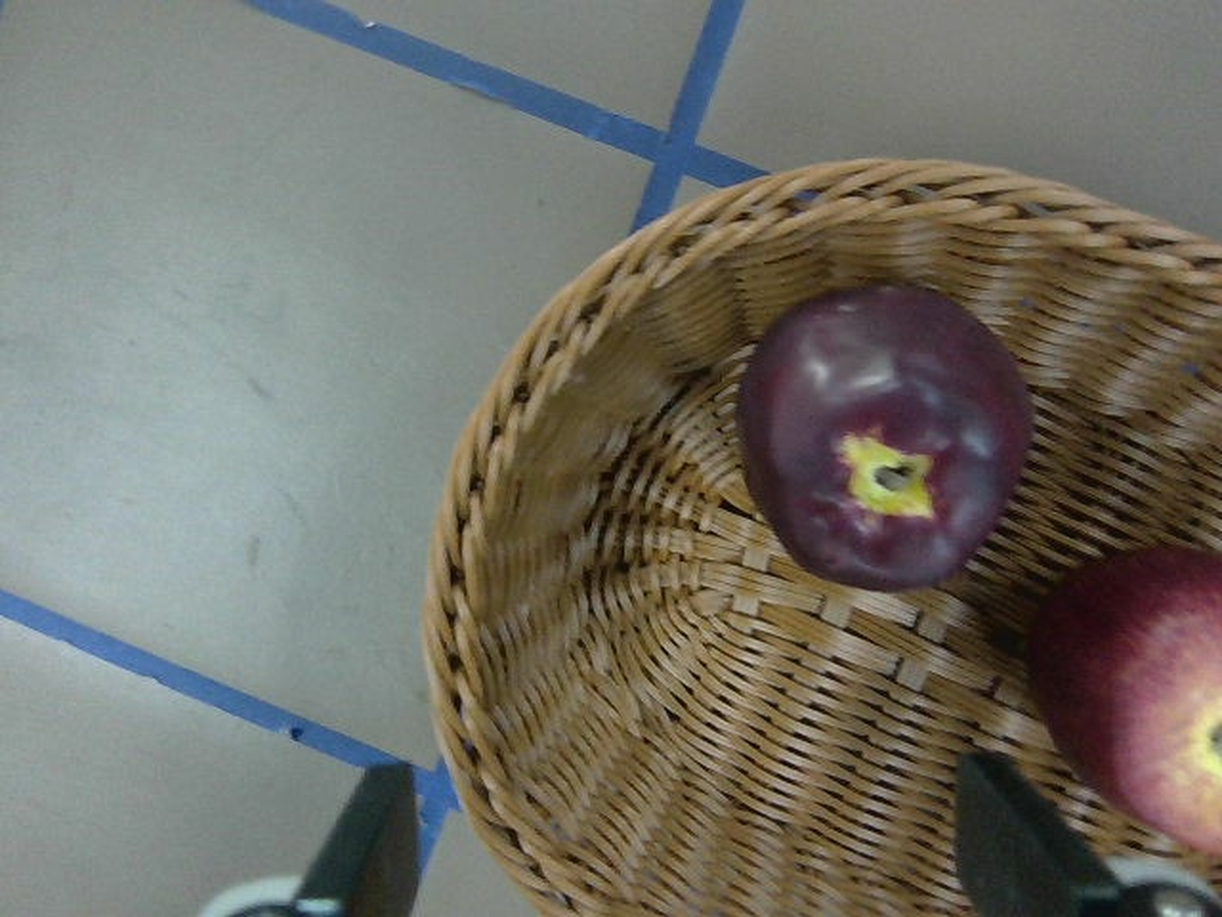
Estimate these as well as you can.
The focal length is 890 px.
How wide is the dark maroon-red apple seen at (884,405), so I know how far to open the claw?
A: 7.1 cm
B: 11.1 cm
A

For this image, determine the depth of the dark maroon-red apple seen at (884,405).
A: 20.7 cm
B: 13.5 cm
A

